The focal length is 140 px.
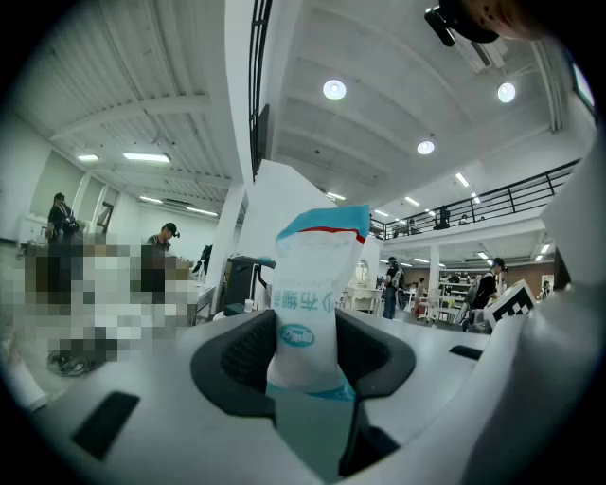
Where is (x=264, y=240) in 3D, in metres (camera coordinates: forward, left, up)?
(3.390, 0.918, 0.002)

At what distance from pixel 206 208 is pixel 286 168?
3.213 m

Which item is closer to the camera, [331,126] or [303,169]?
[331,126]

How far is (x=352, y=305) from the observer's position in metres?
3.336

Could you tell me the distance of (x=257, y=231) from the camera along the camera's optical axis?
337.1 centimetres

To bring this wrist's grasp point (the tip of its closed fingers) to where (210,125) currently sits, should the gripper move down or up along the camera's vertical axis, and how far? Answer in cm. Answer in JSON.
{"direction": "up", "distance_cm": 164.3}

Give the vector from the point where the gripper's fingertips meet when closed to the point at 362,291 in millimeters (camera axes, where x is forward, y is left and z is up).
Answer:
(3428, -1565, -1304)

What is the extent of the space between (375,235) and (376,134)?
475.3 centimetres

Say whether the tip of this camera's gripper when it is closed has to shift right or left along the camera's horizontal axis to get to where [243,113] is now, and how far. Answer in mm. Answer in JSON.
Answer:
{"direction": "left", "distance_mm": 725}

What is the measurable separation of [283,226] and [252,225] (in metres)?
0.766

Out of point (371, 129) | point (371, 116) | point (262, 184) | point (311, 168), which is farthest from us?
point (311, 168)

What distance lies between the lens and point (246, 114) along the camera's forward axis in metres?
1.442

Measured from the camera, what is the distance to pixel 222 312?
92.4cm

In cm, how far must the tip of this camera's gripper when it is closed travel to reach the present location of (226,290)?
208.9

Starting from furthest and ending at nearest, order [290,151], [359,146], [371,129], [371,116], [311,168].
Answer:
[311,168]
[290,151]
[359,146]
[371,129]
[371,116]

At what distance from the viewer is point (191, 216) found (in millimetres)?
4905

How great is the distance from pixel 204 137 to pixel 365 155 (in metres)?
6.694

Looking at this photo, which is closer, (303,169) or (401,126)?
(401,126)

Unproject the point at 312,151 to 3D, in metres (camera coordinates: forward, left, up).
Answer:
(6.216, -0.483, 4.262)

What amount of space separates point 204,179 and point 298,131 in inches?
179.77

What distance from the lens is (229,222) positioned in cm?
233.2

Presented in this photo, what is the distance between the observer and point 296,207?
3726 millimetres

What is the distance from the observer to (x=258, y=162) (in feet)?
12.598

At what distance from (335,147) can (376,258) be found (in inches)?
202.53

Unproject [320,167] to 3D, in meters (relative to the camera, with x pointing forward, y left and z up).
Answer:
(7.245, -0.955, 3.950)

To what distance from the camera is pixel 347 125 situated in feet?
15.228
